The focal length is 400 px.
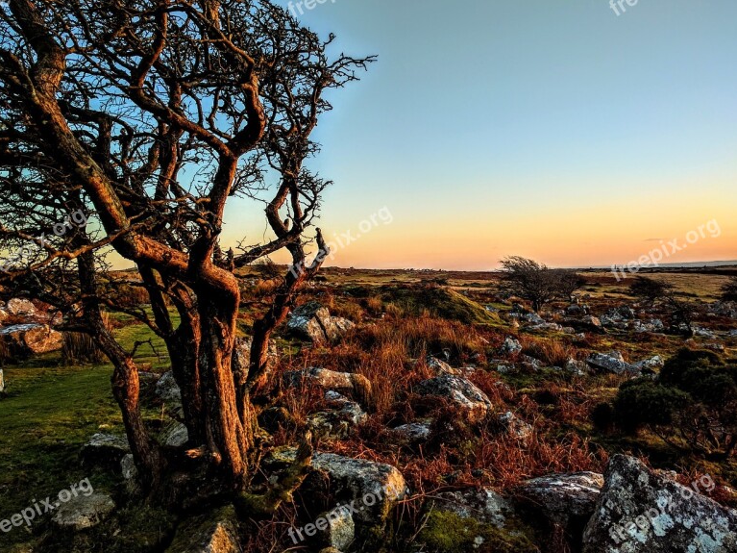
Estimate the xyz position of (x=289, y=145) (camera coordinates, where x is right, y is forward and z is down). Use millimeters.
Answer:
(-1017, 5081, -1680)

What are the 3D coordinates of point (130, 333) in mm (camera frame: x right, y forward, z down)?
(-6988, 11504, 1666)

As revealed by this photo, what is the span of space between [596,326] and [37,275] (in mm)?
21682

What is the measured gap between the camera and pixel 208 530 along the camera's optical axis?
3401 millimetres

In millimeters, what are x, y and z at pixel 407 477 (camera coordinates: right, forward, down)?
(439, 4431, 2252)

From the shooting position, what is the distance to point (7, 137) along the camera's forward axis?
9.90ft

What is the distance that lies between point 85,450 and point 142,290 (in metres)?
17.5

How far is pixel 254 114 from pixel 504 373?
30.1 ft

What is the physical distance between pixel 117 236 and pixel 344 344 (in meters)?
9.15

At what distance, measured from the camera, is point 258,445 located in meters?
4.50

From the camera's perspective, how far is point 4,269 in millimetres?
2213

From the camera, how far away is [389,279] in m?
58.4

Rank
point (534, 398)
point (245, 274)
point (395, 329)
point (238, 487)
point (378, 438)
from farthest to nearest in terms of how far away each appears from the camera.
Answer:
1. point (395, 329)
2. point (534, 398)
3. point (378, 438)
4. point (245, 274)
5. point (238, 487)

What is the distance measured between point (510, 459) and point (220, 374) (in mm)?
3620

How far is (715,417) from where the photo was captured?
569cm

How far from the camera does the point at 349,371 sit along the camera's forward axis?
30.0 ft

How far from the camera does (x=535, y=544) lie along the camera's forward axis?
3411mm

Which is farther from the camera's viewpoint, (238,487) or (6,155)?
(238,487)

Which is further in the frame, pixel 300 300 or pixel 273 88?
pixel 300 300

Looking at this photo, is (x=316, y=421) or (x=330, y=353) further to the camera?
(x=330, y=353)

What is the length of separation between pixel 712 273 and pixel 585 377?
3322 inches

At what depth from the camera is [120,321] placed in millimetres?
13208

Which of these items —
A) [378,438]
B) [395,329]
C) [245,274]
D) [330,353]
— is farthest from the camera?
[395,329]
